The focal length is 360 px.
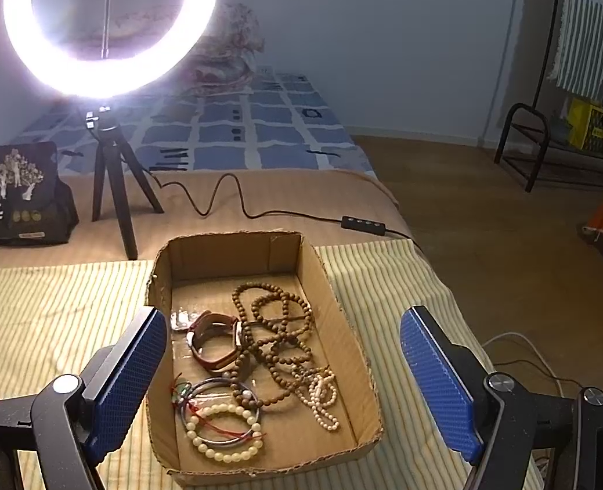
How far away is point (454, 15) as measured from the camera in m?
1.434

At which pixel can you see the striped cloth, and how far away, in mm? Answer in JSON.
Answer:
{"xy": [1, 323], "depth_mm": 312}

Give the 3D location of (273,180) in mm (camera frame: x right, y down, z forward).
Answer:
(-51, -117, 648)

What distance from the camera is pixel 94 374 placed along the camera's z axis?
7.5 centimetres

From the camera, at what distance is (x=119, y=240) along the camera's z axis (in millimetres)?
475

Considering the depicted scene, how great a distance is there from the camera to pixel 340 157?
2.593 feet

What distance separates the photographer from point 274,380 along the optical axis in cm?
32.4

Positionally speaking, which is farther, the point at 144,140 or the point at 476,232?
the point at 476,232

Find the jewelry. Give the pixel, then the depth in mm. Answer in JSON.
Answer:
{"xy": [268, 352], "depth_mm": 354}

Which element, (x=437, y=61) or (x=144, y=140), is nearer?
(x=144, y=140)

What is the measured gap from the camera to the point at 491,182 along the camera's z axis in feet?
5.094

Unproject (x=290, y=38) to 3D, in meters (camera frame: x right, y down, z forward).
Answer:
(-0.042, -0.947, 1.454)

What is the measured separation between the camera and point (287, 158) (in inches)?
29.85

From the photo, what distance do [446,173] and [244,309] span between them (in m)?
1.456

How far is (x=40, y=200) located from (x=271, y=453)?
1.433 ft

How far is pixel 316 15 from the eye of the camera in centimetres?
139.7

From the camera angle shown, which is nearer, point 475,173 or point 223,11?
point 223,11

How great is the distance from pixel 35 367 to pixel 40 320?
6.8cm

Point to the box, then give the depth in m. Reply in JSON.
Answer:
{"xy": [349, 334], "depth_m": 0.315}

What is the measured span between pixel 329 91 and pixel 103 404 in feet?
5.815
